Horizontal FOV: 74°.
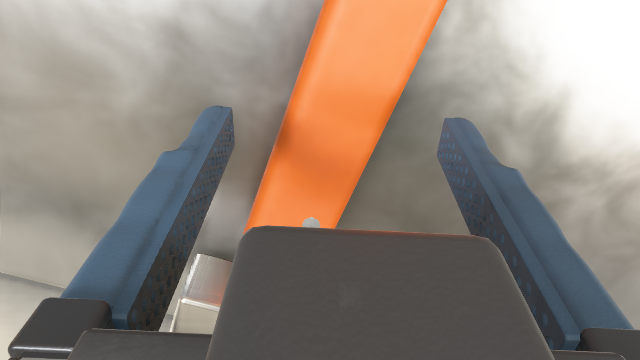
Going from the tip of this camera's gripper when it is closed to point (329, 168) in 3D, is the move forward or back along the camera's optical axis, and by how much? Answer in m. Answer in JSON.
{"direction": "forward", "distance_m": 0.030}

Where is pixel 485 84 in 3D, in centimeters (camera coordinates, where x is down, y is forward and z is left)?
(-4.8, 21.6, -8.4)

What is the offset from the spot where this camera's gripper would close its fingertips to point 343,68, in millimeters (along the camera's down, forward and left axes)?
(-26, 5, -3)

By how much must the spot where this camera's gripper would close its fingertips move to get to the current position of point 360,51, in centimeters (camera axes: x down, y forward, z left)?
(-3.2, 0.1, -0.9)

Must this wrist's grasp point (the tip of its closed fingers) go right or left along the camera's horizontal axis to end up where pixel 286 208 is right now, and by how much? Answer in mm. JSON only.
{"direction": "left", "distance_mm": 23}

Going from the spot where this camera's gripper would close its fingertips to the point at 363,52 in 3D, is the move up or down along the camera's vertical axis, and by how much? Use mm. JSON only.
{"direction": "up", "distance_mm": 31}

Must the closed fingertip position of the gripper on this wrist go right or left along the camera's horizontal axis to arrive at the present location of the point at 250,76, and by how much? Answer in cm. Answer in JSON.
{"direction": "left", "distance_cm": 4.2}

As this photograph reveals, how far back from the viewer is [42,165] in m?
0.247

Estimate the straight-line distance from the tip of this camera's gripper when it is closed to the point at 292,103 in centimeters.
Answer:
3.0

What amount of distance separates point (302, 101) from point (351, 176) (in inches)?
1.70

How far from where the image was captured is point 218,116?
0.506 ft

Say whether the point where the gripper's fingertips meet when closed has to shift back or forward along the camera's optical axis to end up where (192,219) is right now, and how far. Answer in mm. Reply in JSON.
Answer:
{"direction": "back", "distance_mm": 51}

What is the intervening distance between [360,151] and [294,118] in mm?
33

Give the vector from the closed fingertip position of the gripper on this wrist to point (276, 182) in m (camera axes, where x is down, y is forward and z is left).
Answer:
(0.020, 0.036, 0.027)

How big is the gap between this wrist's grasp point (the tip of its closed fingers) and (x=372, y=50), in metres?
0.035

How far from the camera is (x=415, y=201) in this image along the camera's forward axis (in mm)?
255

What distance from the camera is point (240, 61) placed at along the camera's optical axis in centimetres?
21.2

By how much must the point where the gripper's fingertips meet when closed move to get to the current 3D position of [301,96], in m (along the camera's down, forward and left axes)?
(-0.016, 0.014, 0.015)

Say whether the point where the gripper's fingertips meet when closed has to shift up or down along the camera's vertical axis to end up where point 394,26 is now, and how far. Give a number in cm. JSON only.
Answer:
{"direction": "up", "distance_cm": 4.0}

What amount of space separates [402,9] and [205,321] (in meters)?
0.187
